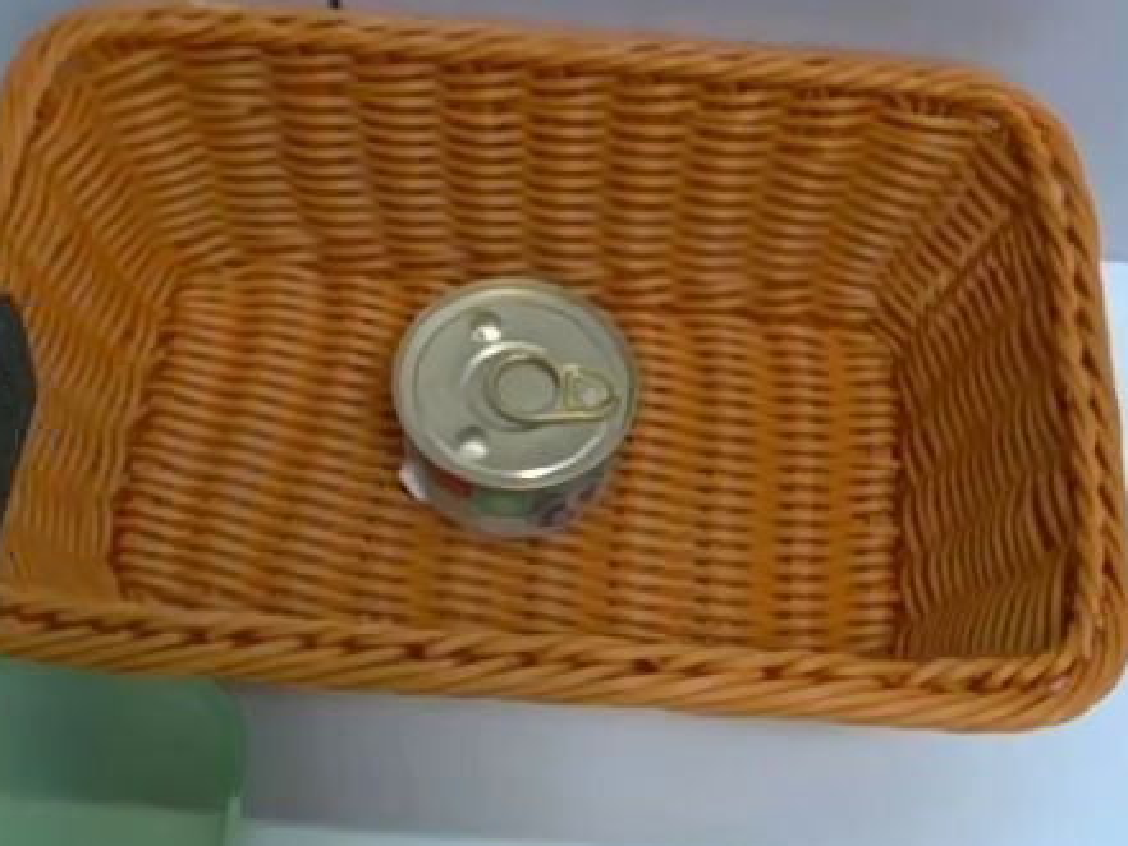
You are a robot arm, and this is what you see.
* **width across the short round tin can at column 517, row 366:** 0.065 m
* **depth reading for the orange basket at column 257, row 169:** 0.497 m
* **spatial distance the short round tin can at column 517, row 366 to the orange basket at column 257, row 169:** 0.106 m
